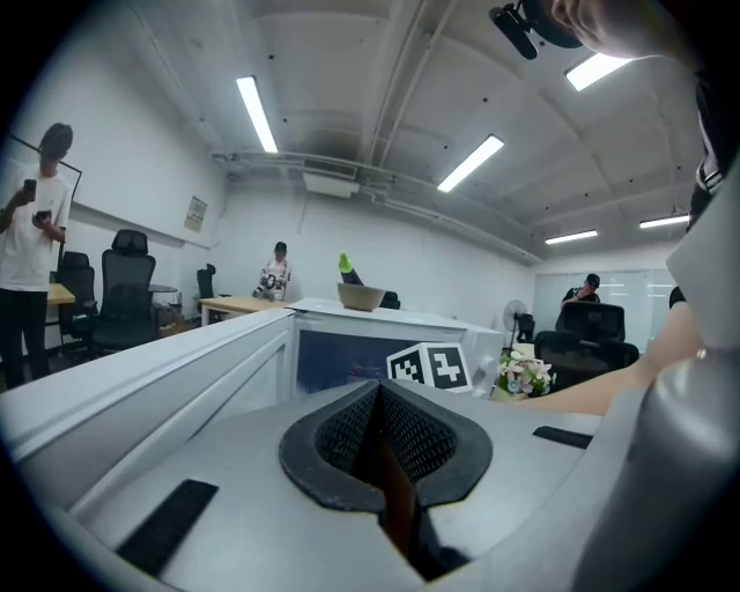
is pixel [278, 168] closer than 20 ft to the camera
Yes or no?
Yes.

Work out how far pixel [306, 149] is from the camera's viewpoint. Use feet. Tell me briefly.
The camera is separated from pixel [306, 149] by 8.6 ft.

When you look at this photo, can you tell me which of the two, pixel [289, 371] or pixel [512, 177], is positioned farther away from the camera that took it? Tell me briefly.
Given pixel [289, 371] and pixel [512, 177], the farther one from the lens is pixel [512, 177].

Say which is more distant from the camera: pixel [346, 308] or pixel [278, 177]. Tell me briefly.
Given pixel [346, 308] and pixel [278, 177], the farther one from the lens is pixel [278, 177].

What's the depth to pixel [431, 179]? Use feet. Tell me briefly.
Along the camera's viewing axis, pixel [431, 179] is 10.9 ft out.

